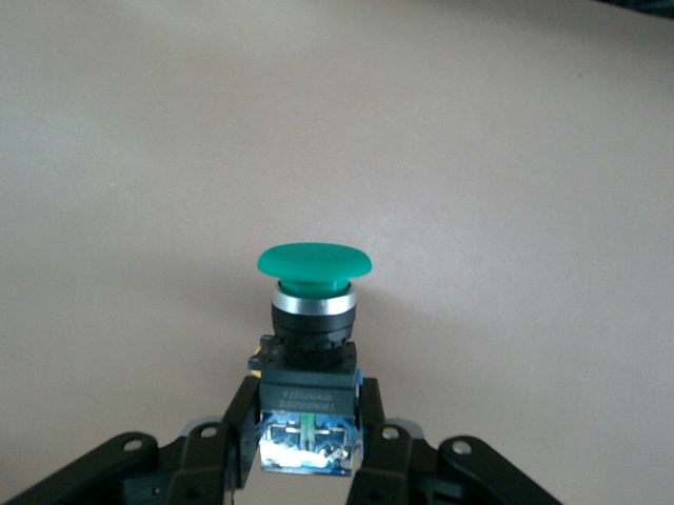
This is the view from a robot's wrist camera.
The actual distance between the spot at pixel x=463, y=331 and the spot at pixel x=3, y=261 is close to 41 centimetres.
Along the camera's viewing axis, the spot at pixel x=239, y=276 is 35 centimetres out.
The distance of the spot at pixel x=239, y=276 from the spot at pixel x=311, y=295 is about 22 centimetres.
The range from the camera to the spot at pixel x=548, y=124 is 33 centimetres.
Of the spot at pixel x=378, y=95 and the spot at pixel x=311, y=295, the one farther from the camera is the spot at pixel x=378, y=95.
Looking through the camera, the spot at pixel x=206, y=220 is about 35 centimetres away.
